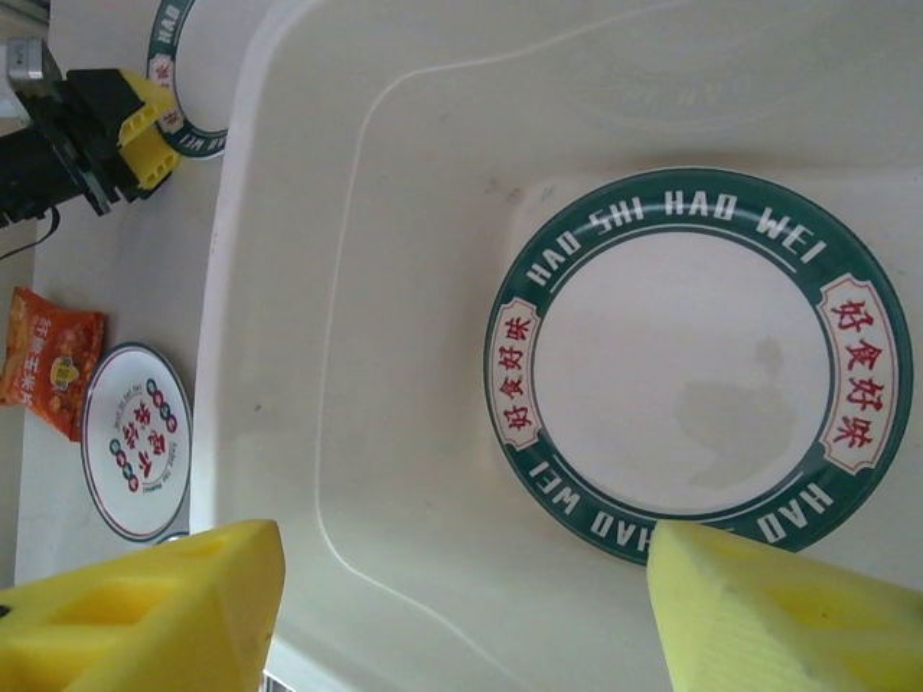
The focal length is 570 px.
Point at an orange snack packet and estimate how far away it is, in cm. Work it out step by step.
Pixel: (55, 361)
Opposite edges: (34, 411), (62, 305)
Apparent size = √((62 - 34)² + (411 - 305)²) = 110 px
Physical size ≈ 10.9 cm
Depth = focal length · physical size / apparent size = 570 · 10.9 / 110 = 56.5 cm
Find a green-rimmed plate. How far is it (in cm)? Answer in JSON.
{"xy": [692, 361], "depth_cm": 27.1}
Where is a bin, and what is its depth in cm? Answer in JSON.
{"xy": [289, 289], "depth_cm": 21.5}
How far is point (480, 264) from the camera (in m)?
0.313
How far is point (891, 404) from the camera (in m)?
0.219
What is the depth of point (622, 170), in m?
0.285
